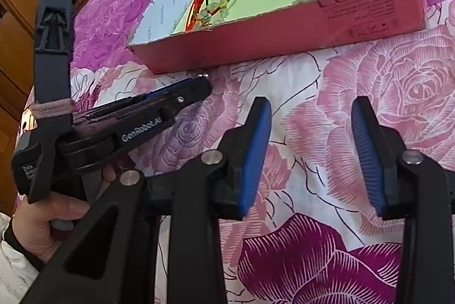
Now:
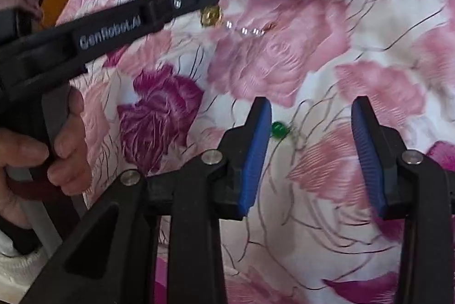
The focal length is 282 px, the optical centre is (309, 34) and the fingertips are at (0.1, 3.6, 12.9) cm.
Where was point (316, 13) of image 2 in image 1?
[217, 91]
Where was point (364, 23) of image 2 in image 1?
[248, 100]
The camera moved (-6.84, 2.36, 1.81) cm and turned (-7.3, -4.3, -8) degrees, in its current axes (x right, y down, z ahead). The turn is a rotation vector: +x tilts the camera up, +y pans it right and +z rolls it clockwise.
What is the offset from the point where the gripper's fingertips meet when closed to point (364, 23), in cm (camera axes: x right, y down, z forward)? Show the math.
Match in image 1: (248, 100)
Lens distortion: small
Corrected for the turn = (248, 100) rotated by (7.3, 4.3, 8) degrees = (265, 55)
Shift in x = 265 - 364 = -99 px
Pixels from centre = 265 - 309 = -44 px
Depth = (focal length × move right - pixels from centre × move ahead) / shift = (282 × (-6.84) - (-44) × 1.81) / (-99) = (-1928.88 - (-79.64)) / (-99) = -1849.24 / (-99) = 18.7 cm
Right of the camera = (x - centre x) × depth / focal length = (364 - 309) × 18.7 / 282 = 3.6 cm
Down from the camera = (y - centre y) × depth / focal length = (23 - 34) × 18.7 / 282 = -0.7 cm
Offset = (right, down, depth) - fingertips = (3.6, -0.7, 18.7) - (0.1, 3.6, 12.9) = (3.5, -4.3, 5.8) cm
Between the fingers? no
